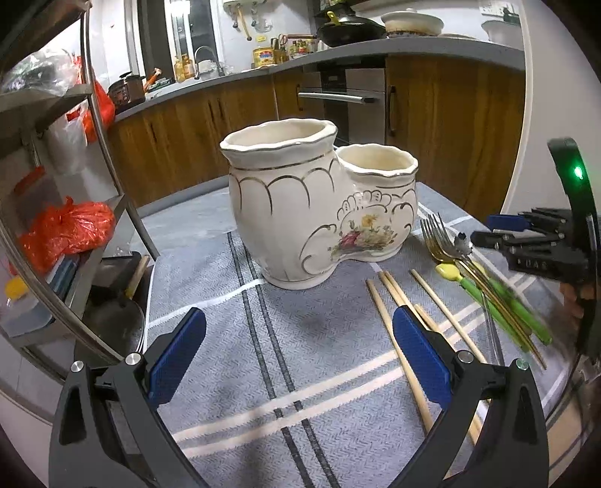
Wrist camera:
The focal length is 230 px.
In the real scene, the spot at pixel (202,190) and the spot at pixel (215,73) are separated by 0.987 meters, point to point.
In the real scene, the spot at pixel (319,394) and the spot at pixel (196,423) are separated by 0.093 meters, point to point.
In the real scene, the spot at pixel (191,64) and the spot at pixel (420,132) are separated by 1.903 meters, point to point.
Weighing the spot at pixel (191,64) against the spot at pixel (319,394) for camera distance, the nearer is the spot at pixel (319,394).
The z-distance from the camera to the spot at pixel (202,190) is 1.519 meters.
The estimated depth of the spot at pixel (215,73) from the camera is 1.374 meters.
Ranking the spot at pixel (311,127) and the spot at pixel (420,132) by depth, the farther comes out as the spot at pixel (420,132).
From where the picture was taken, the spot at pixel (196,423) is about 0.118 meters away.
